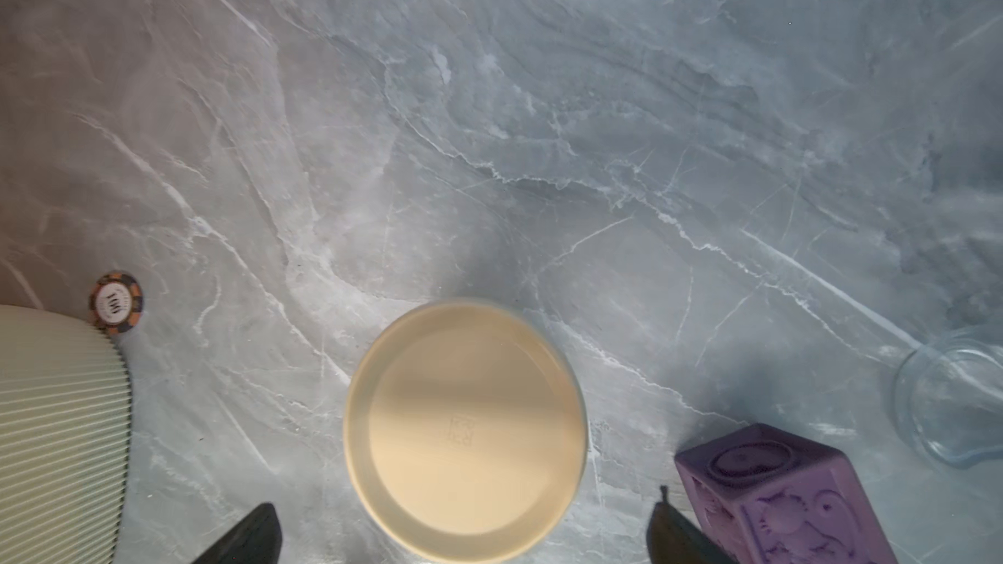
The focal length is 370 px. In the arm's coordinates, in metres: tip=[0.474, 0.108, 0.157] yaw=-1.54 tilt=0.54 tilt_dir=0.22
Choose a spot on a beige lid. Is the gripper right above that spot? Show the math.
Beige lid: pixel (464, 432)
Where the gripper would land: (474, 484)
Error right in the image ~ -0.003 m
Error up in the image ~ 0.015 m
Image right, in the arm's axes = (cos(yaw), sin(yaw)) = (cos(-1.54), sin(-1.54)) = (0.031, -1.000)
Image up, in the arm's axes = (-sin(yaw), cos(yaw)) = (1.000, 0.031)
Move = error right * image right + error up * image up = -0.003 * (0.031, -1.000) + 0.015 * (1.000, 0.031) = (0.015, 0.003) m
Target = tip + move = (0.474, 0.108) + (0.015, 0.003) = (0.489, 0.111) m
Distance to move = sqrt(0.015**2 + 0.003**2) = 0.015 m
Lined up (within 0.02 m)? 0.015 < 0.02, so yes
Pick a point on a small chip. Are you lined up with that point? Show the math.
Small chip: pixel (115, 302)
Where the gripper would land: (474, 484)
Error right in the image ~ -0.264 m
Error up in the image ~ 0.066 m
Image right, in the arm's axes = (cos(yaw), sin(yaw)) = (cos(-1.54), sin(-1.54)) = (0.031, -1.000)
Image up, in the arm's axes = (-sin(yaw), cos(yaw)) = (1.000, 0.031)
Move = error right * image right + error up * image up = -0.264 * (0.031, -1.000) + 0.066 * (1.000, 0.031) = (0.058, 0.266) m
Target = tip + move = (0.474, 0.108) + (0.058, 0.266) = (0.532, 0.374) m
Distance to move = sqrt(0.058**2 + 0.266**2) = 0.272 m
Lined up (within 0.02 m)? 0.272 >= 0.02, so no
